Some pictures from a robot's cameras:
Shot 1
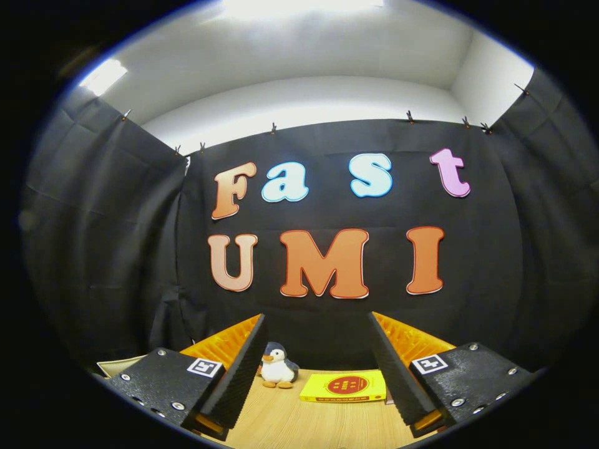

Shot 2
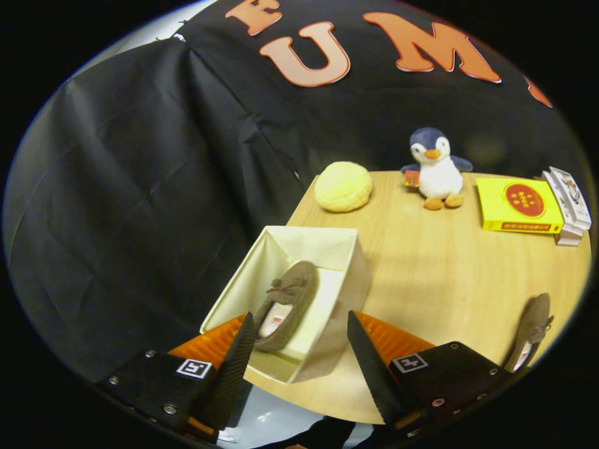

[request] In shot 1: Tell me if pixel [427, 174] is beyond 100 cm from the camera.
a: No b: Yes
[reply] a
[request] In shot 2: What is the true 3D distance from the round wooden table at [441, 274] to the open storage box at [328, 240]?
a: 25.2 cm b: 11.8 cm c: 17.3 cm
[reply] a
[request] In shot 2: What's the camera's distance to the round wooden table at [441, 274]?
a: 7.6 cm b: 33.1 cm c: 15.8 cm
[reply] b
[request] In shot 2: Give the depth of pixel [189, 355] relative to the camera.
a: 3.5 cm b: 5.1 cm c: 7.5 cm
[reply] c
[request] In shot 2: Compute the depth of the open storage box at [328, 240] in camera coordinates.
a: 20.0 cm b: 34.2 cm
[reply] b
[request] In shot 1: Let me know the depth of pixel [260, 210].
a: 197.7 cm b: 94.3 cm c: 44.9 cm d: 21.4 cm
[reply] b
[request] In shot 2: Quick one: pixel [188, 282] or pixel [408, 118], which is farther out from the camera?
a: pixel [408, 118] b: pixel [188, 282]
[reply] b
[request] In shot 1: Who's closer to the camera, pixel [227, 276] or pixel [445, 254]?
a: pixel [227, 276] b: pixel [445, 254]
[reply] b
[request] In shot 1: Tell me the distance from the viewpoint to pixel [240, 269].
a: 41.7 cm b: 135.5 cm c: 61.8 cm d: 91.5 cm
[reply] d
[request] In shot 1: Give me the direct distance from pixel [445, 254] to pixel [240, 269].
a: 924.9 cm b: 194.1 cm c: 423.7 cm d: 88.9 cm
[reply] d
